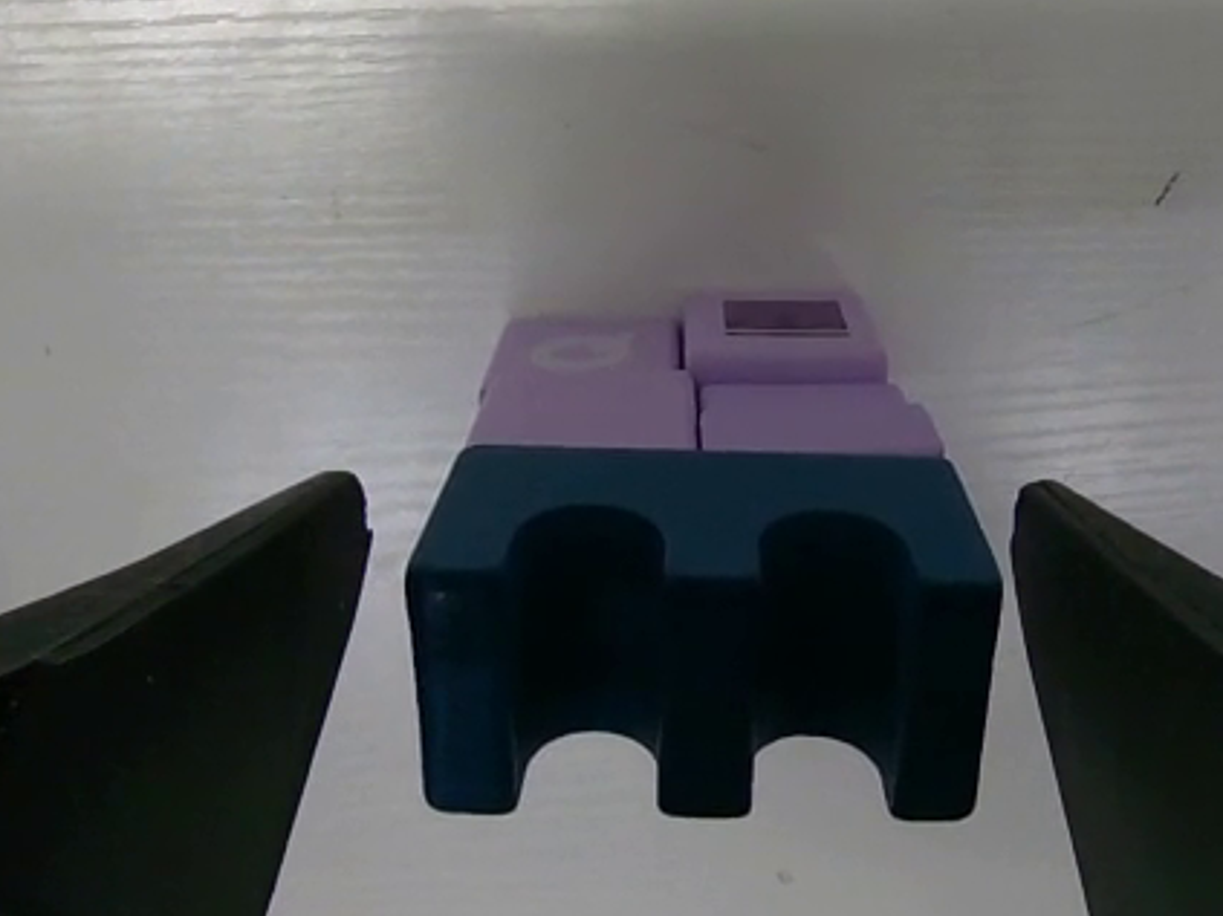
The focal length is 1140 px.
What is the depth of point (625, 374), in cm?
16.3
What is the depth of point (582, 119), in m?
0.18
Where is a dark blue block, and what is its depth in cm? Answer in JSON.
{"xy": [698, 605], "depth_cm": 11.2}
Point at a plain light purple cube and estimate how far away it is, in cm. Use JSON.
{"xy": [608, 408], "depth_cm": 14.9}
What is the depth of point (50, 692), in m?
0.08
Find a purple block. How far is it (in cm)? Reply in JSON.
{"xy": [744, 339], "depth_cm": 17.1}
